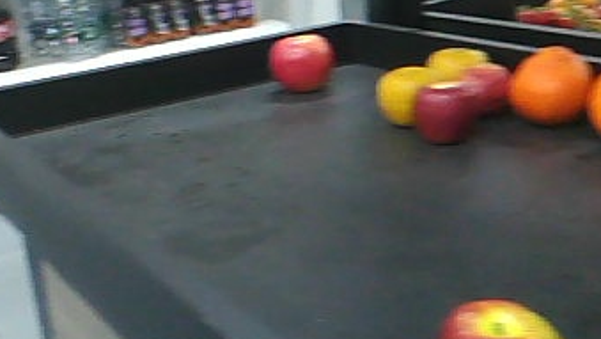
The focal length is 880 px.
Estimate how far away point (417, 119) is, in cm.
106.7
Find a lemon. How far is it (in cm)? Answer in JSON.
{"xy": [399, 89], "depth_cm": 111.8}
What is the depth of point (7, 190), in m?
1.000
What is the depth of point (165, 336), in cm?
64.8
